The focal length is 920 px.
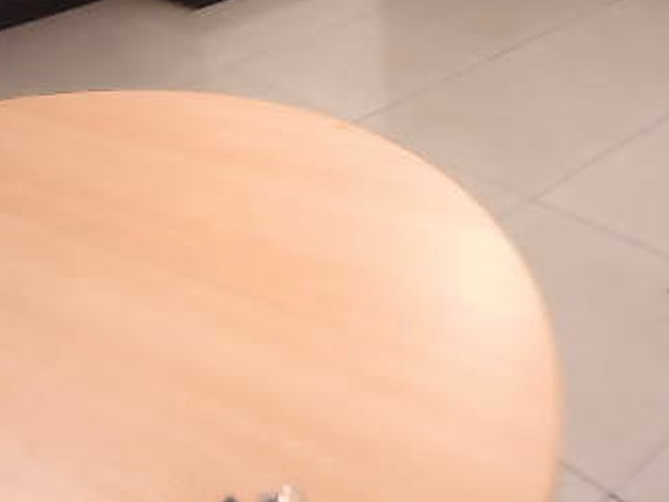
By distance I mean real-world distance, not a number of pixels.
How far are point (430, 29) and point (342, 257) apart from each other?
2.547m

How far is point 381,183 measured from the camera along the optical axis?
2.478 feet

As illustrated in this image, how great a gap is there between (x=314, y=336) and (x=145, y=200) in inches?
9.11

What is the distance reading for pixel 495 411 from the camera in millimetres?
541

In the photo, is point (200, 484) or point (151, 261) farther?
point (151, 261)

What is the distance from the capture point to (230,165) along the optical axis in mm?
798

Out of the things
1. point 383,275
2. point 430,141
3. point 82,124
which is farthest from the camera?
point 430,141

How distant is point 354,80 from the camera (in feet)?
9.122

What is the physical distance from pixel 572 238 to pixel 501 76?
2.864 ft

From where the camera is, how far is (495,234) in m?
0.684

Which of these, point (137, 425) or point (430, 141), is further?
point (430, 141)

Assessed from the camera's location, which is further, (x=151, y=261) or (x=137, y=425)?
(x=151, y=261)

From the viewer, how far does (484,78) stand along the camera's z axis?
2737mm

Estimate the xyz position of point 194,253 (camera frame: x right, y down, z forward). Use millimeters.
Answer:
(-105, 1, 693)

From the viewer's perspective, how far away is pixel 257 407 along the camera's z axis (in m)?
0.556

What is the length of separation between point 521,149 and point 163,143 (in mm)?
1667

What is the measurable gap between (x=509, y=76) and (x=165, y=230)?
2.185 metres

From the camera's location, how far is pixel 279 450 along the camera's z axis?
0.529 meters

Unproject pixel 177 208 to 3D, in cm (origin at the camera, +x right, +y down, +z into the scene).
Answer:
(-12.7, -3.5, 74.7)

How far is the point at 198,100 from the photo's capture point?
2.982 ft

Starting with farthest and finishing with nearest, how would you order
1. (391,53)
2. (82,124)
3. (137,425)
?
(391,53) > (82,124) > (137,425)

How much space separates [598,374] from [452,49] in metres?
1.525

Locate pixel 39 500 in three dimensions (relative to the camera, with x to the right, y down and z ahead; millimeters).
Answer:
(-158, 133, 511)
